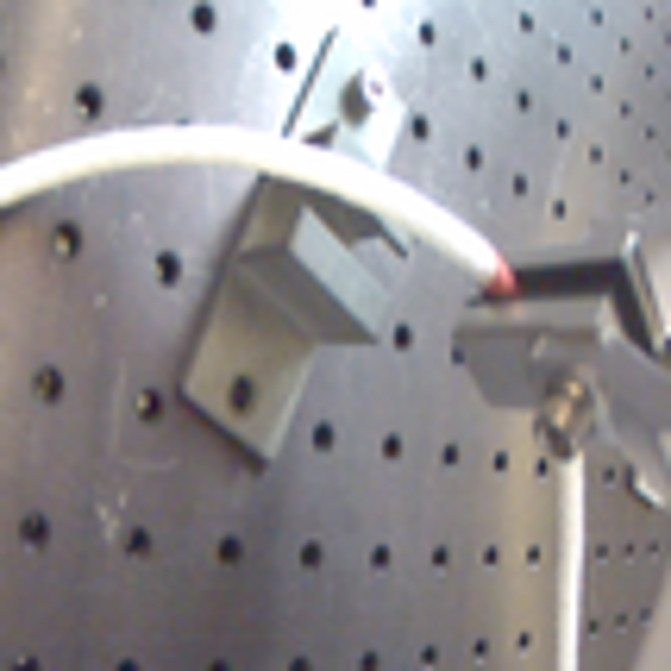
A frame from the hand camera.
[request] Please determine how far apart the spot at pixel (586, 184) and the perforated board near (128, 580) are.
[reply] 19.6cm.
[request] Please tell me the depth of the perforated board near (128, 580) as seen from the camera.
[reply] 13.8cm.
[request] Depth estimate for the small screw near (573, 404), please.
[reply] 10.4cm.
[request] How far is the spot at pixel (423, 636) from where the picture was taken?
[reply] 19.0cm.
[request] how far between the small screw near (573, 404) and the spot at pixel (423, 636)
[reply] 10.5cm.
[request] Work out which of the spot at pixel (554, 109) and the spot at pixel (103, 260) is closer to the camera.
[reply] The spot at pixel (103, 260).
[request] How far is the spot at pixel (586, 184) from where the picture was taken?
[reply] 24.2cm.
